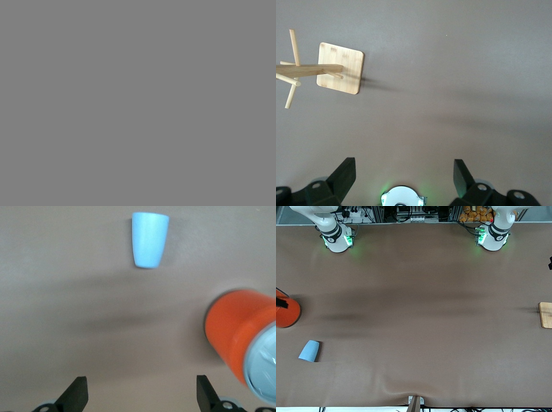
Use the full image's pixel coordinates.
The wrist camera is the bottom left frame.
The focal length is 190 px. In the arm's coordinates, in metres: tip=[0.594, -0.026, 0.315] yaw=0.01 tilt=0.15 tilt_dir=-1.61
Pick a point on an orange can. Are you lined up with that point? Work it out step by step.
Orange can: at (249, 344)
Going straight down, the gripper lands at: (149, 301)
Gap right in the image ≈ 0.168 m
Gap up in the image ≈ -0.034 m
Image right, in the arm's axes = (cos(yaw), sin(yaw)) = (cos(0.01), sin(0.01)) = (1.000, 0.010)
Image up, in the arm's axes = (-sin(yaw), cos(yaw)) = (-0.010, 1.000)
Move = gap right * image right + gap up * image up = 0.168 * (1.000, 0.010) + (-0.034) * (-0.010, 1.000) = (0.168, -0.032) m
Goal = tip + move = (0.594, -0.026) + (0.168, -0.032) = (0.762, -0.058) m
Distance to move = sqrt(0.168^2 + (-0.032)^2) = 0.171 m
Lined up (within 0.02 m)? 0.171 >= 0.02, so no
